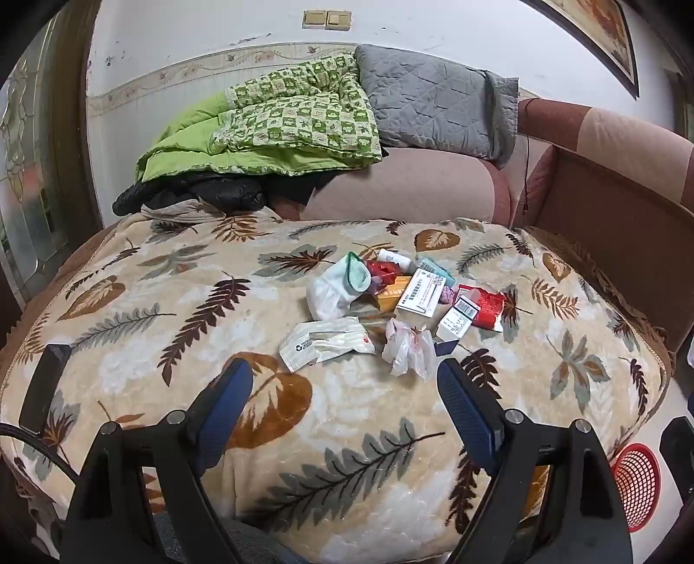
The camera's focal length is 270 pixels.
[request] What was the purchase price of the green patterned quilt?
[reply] The price of the green patterned quilt cannot be determined from the photo.
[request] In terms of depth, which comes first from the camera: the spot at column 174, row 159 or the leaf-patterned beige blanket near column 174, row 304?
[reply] leaf-patterned beige blanket near column 174, row 304
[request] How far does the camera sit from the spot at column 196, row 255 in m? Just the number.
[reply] 0.479
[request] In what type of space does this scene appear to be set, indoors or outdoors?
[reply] Indoors
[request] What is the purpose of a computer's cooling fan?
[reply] A cooling fan moves air through a computer to carry heat away from its components.
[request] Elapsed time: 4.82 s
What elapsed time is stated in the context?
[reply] The stated elapsed time is 4.82 s.
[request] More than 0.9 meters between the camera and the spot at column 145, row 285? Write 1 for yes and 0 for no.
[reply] 0
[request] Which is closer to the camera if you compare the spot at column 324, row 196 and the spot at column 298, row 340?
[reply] spot at column 298, row 340
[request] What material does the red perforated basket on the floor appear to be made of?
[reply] Plastic
